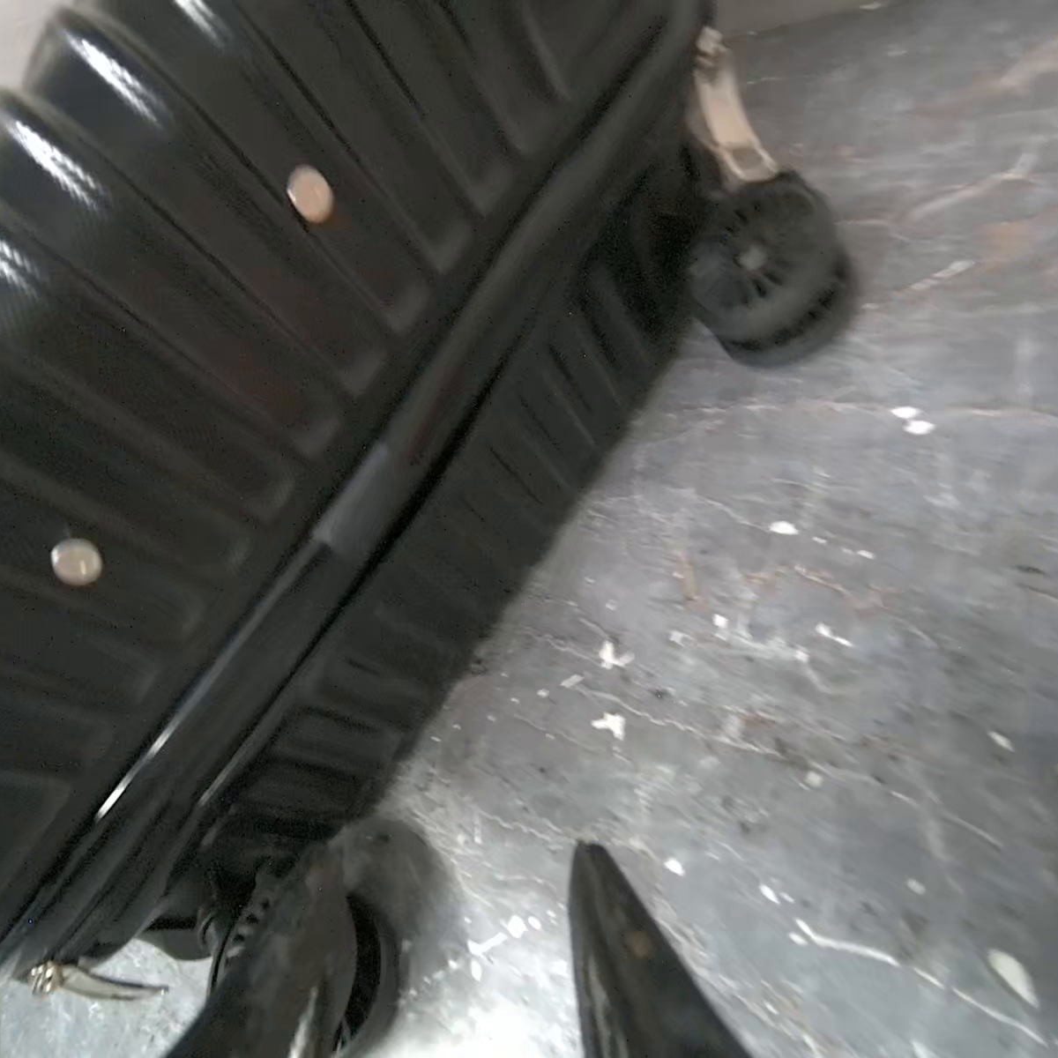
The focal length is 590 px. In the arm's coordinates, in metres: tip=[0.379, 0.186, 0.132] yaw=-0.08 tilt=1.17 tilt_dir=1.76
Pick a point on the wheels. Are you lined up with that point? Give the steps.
Wheels: at (771, 264)
Spot straight below the gripper: (688, 928)
Error right in the image ≈ 0.083 m
Error up in the image ≈ 0.189 m
Image right, in the arm's axes = (cos(yaw), sin(yaw)) = (cos(-0.08), sin(-0.08)) = (0.997, -0.080)
Image up, in the arm's axes = (-sin(yaw), cos(yaw)) = (0.080, 0.997)
Move = error right × image right + error up × image up = 0.083 × (0.997, -0.080) + 0.189 × (0.080, 0.997) = (0.098, 0.182) m
Target = tip + move = (0.379, 0.186) + (0.098, 0.182) = (0.477, 0.368) m
Length of the move = √(0.098² + 0.182²) = 0.207 m
Lined up (within 0.02 m)? 0.207 ≥ 0.02, so no
